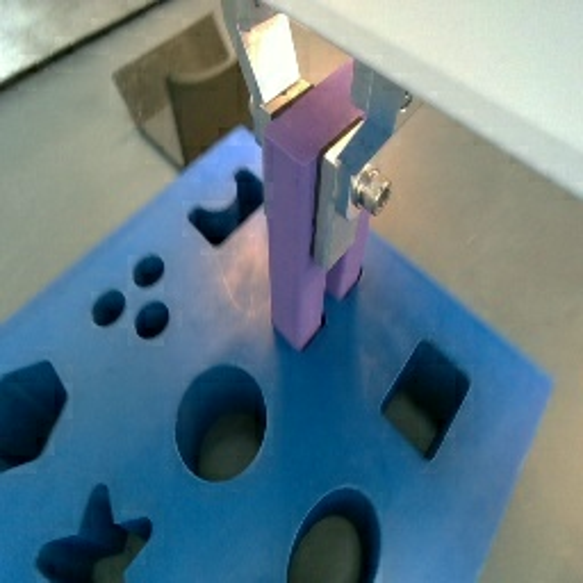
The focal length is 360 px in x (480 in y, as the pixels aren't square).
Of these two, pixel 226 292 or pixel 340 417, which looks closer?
pixel 340 417

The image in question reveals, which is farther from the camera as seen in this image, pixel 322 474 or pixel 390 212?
pixel 390 212

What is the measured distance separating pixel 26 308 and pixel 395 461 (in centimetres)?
20.2

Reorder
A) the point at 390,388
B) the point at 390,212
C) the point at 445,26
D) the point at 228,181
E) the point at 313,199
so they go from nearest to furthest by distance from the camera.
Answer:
the point at 445,26 < the point at 313,199 < the point at 390,388 < the point at 228,181 < the point at 390,212

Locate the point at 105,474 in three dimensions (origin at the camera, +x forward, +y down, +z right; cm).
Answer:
(15.6, 6.0, -7.9)

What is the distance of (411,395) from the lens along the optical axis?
0.22 meters

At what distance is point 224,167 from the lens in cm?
24.5

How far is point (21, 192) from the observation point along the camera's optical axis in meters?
0.31

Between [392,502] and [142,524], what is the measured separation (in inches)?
4.23

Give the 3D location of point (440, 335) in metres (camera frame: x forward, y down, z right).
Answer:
(0.186, 0.016, 0.081)

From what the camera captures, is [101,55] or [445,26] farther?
[101,55]

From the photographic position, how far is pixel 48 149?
332mm

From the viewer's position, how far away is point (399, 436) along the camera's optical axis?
0.535 feet

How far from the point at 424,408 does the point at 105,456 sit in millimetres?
174

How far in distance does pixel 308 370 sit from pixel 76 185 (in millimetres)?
255

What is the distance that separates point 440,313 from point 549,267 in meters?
0.14

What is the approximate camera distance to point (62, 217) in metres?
0.29

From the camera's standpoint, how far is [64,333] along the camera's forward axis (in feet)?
0.62

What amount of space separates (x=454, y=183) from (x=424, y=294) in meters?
0.15

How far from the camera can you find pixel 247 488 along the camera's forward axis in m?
0.15

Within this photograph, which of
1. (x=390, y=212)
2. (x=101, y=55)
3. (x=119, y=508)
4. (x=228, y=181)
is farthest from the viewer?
(x=101, y=55)

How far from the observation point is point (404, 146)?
32.9 centimetres

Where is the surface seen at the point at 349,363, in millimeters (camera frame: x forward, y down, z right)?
(179, 26, 33)
